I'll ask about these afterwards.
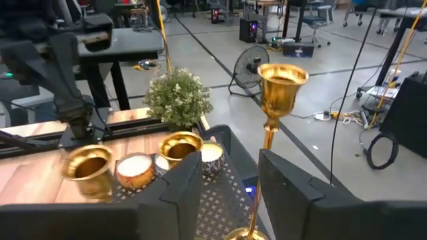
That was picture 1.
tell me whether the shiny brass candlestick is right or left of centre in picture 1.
Left.

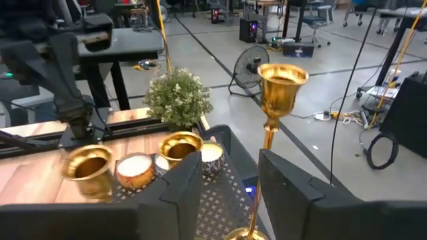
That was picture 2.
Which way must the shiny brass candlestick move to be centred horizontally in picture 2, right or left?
Right.

